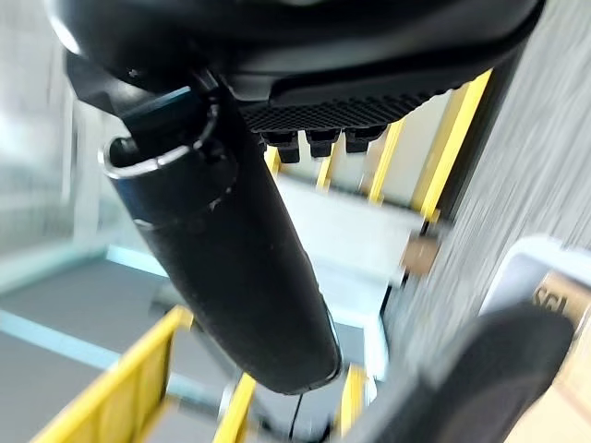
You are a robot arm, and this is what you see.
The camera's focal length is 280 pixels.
Question: depth from camera for point column 507, row 41
A) 50 millimeters
B) 25 millimeters
Answer: A

Question: How far is point column 408, row 92 from point column 231, row 209?
A) 71 millimeters
B) 107 millimeters
C) 47 millimeters
D) 31 millimeters
Answer: C

Question: What's the extra depth of point column 235, row 329 beyond point column 323, row 45?
Answer: 27 millimeters

Question: Let me know whether point column 327, row 91 is farther from the camera than 28 millimeters.
A) No
B) Yes
Answer: B

Question: What's the distance from my viewpoint to point column 408, row 92?
A) 113 millimeters
B) 204 millimeters
C) 63 millimeters
Answer: C

Question: Please tell me the depth of point column 231, row 209 as seen from the camera.
A) 92 millimeters
B) 40 millimeters
C) 61 millimeters
D) 26 millimeters
Answer: C

Question: distance from camera to point column 266, row 209?
A) 66 millimeters
B) 106 millimeters
C) 25 millimeters
D) 41 millimeters
Answer: A

